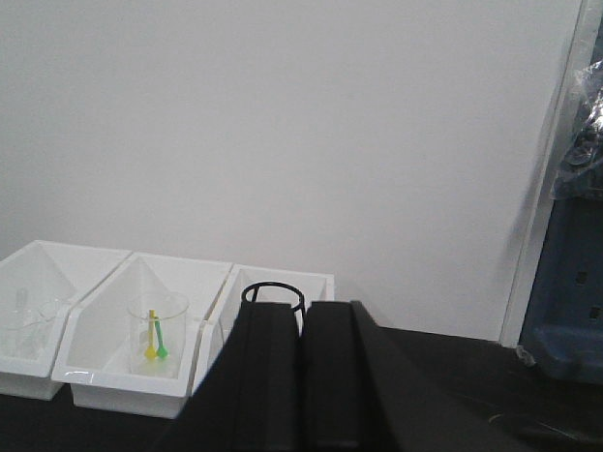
What's the distance to point <226, 146> from the camera position in centimeters? Roughly is fine.
approximately 73 cm

Between point <387, 348> and point <327, 98>, how much farther out is the latter in centimeters? Roughly is fine.
approximately 61 cm

Depth of point <154, 403> from the viewer in centimeters? Roughly is fine.
approximately 56 cm

distance camera point <240, 110>
[centimeters] Roughly is fine.
approximately 72 cm

Point <24, 277> is how far from the camera in centimeters? Roughly is fine.
approximately 70 cm

